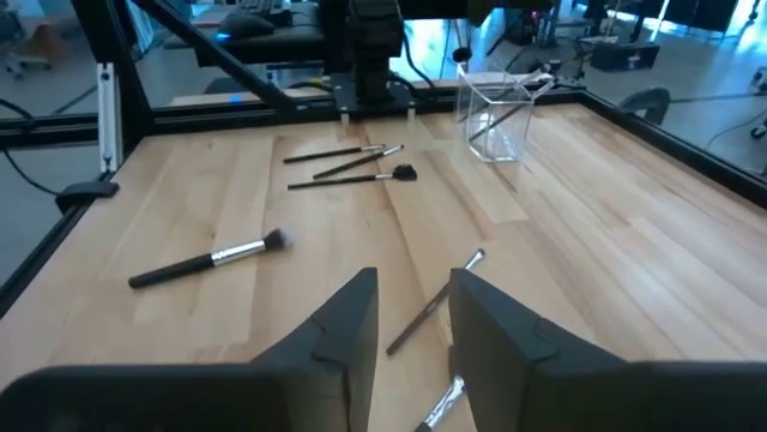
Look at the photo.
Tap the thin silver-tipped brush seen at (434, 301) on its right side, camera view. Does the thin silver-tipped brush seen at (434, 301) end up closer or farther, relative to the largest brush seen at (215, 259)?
closer

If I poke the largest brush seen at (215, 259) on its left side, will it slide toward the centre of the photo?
yes

